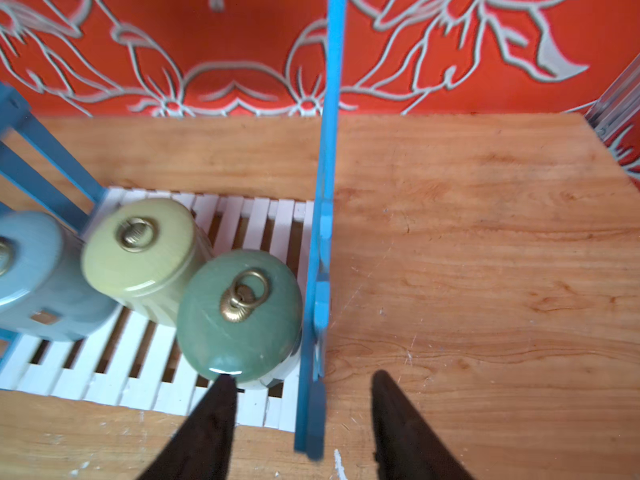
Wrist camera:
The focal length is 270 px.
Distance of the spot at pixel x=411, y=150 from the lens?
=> 15.4 inches
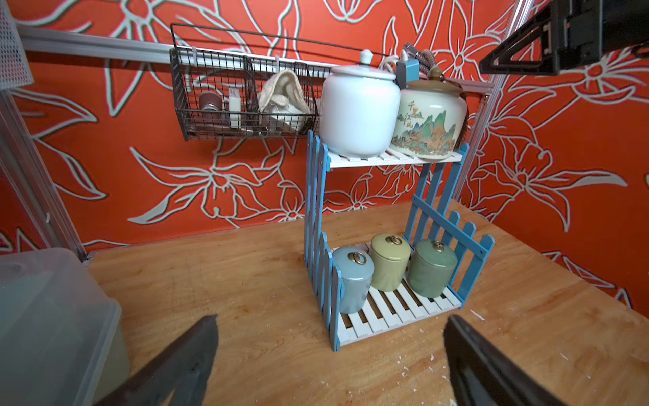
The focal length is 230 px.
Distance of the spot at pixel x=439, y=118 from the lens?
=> 14.1 inches
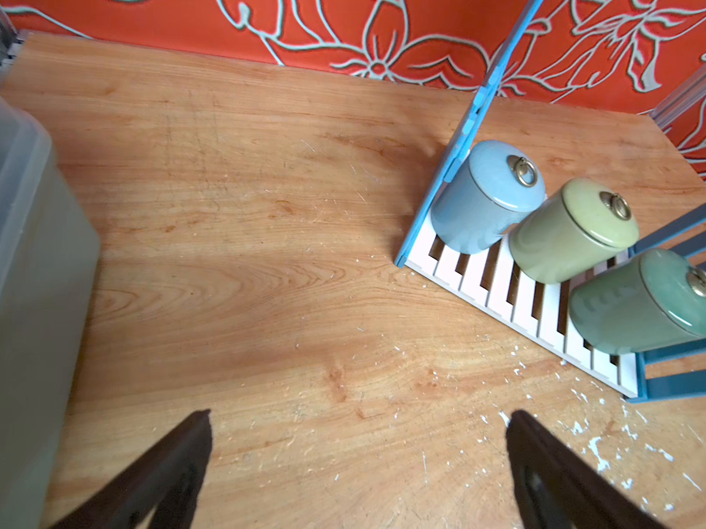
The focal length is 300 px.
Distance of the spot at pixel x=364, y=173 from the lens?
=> 14.9 inches
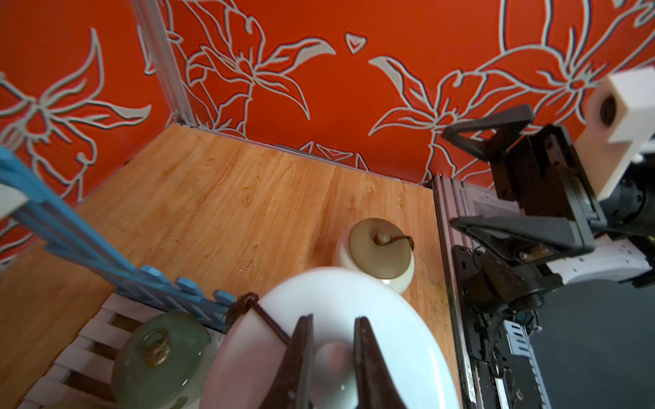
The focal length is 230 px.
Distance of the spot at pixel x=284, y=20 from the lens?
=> 18.4 inches
